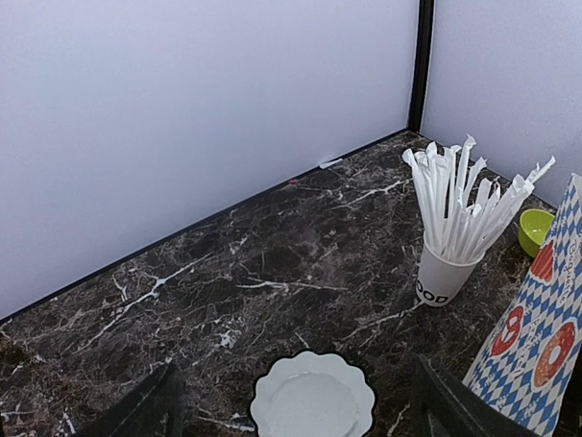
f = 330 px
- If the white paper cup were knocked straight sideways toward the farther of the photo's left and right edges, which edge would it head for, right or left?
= left
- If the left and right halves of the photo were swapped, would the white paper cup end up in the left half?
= yes
